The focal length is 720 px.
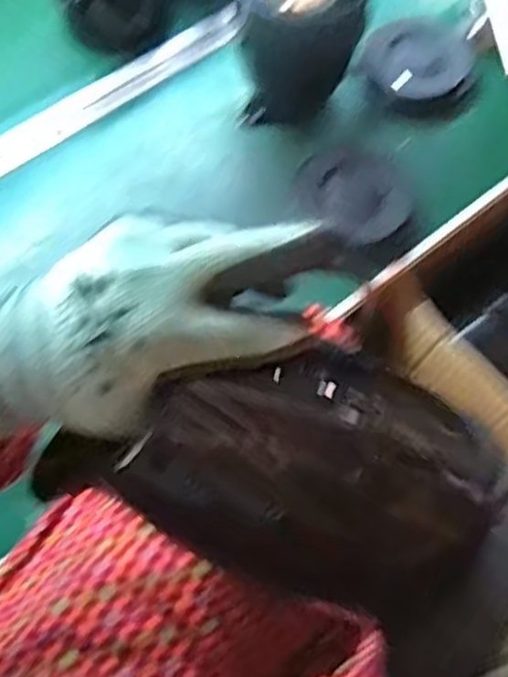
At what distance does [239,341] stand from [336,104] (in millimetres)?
542

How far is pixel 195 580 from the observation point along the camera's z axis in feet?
1.632

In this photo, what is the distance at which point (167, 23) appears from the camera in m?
0.778

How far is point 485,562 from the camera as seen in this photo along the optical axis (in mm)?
396

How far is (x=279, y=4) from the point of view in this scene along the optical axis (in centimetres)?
62.6

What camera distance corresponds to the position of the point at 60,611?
49.9cm

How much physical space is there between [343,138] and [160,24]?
0.845ft

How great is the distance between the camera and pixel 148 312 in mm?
273

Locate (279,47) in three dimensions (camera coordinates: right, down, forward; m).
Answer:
(0.025, -0.285, 0.661)

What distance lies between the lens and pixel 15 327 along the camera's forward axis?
311 mm

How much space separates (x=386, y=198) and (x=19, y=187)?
38.4 centimetres

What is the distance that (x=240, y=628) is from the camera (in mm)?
514

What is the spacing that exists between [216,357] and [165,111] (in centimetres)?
55.5

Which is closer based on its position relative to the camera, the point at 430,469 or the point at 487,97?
the point at 430,469

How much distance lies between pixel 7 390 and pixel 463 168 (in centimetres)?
57.0

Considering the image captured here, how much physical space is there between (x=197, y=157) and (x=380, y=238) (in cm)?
21.7

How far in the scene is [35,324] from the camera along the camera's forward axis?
30.3 cm

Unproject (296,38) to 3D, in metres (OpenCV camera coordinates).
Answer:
(0.042, -0.288, 0.650)

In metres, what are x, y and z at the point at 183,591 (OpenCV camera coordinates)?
(-0.047, 0.153, 0.496)
